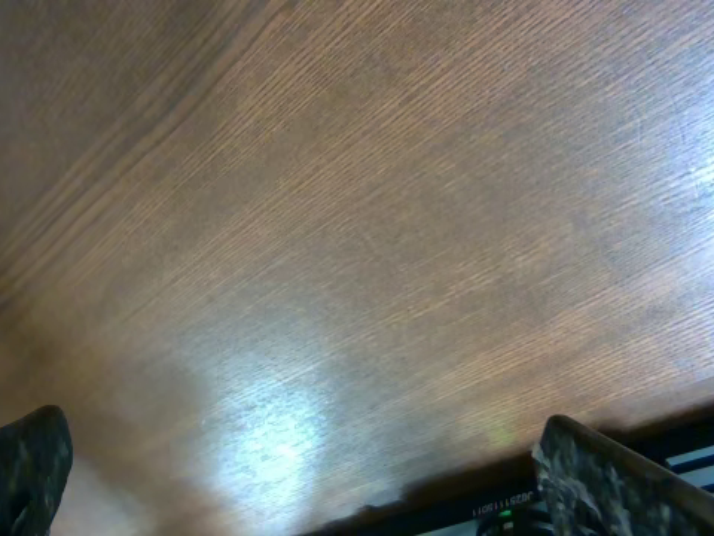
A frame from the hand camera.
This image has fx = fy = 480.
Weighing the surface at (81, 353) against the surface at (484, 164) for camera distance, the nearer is the surface at (484, 164).
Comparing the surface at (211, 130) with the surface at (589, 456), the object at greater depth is the surface at (211, 130).
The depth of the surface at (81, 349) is 38.5 cm.
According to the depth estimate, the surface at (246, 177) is 28.8 cm from the camera.
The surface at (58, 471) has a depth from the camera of 8.5 cm.
